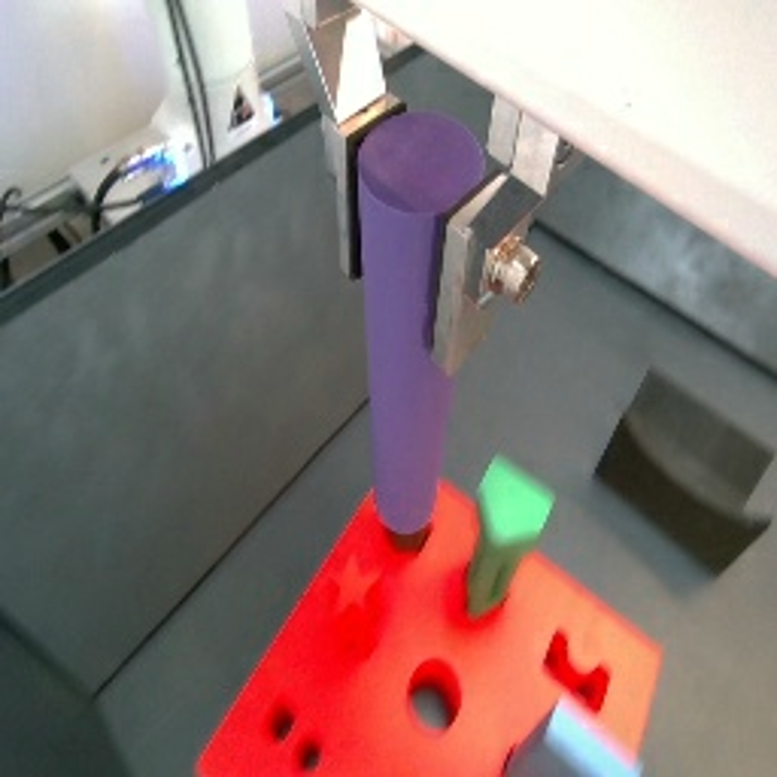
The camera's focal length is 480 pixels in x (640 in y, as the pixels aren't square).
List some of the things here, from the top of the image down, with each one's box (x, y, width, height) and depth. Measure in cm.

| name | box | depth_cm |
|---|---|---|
| black curved block | [598, 370, 176, 201] | 46.4 |
| green peg | [467, 455, 88, 164] | 27.9 |
| red board with holes | [197, 486, 465, 291] | 33.4 |

